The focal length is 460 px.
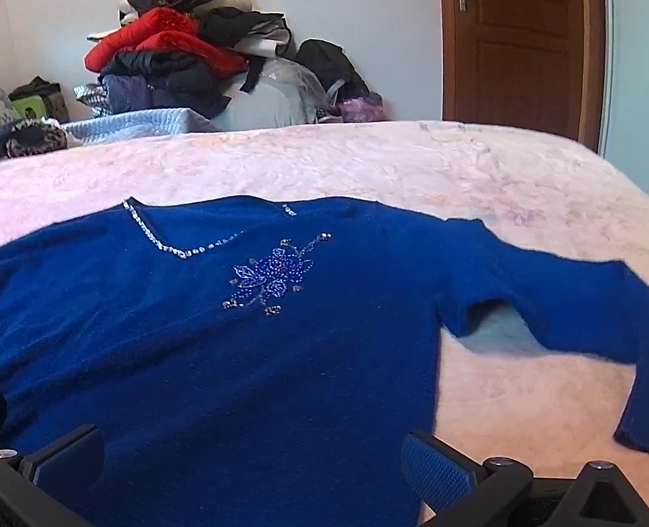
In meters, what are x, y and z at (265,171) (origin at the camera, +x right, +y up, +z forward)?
(-0.073, 0.119, 0.587)

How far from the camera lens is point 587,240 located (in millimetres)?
399

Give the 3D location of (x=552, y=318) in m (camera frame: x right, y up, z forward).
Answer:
(0.154, -0.032, 0.283)

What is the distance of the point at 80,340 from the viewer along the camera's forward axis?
279 mm

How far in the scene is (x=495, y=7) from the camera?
80.99 inches

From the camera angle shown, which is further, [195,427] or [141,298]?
[141,298]

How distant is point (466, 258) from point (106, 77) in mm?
1932

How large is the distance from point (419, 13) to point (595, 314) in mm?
2336

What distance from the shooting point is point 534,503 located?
7.7 cm

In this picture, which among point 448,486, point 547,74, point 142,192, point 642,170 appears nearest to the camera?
point 448,486

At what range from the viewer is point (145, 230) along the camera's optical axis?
16.86 inches

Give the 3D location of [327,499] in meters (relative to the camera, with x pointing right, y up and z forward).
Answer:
(0.004, -0.101, 0.182)

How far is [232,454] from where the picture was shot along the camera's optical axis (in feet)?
0.665

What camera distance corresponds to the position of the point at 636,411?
0.207 metres

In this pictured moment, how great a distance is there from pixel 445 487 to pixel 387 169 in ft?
1.686

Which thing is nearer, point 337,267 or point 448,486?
point 448,486

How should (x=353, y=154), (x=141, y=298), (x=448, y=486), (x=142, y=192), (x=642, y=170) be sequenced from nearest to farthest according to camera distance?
(x=448, y=486) → (x=141, y=298) → (x=142, y=192) → (x=353, y=154) → (x=642, y=170)

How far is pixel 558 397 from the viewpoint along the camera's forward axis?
0.773ft

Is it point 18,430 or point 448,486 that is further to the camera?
point 18,430

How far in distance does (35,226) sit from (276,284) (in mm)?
345

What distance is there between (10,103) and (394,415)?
276.6 cm

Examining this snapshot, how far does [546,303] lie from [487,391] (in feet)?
0.294

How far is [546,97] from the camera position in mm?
2236
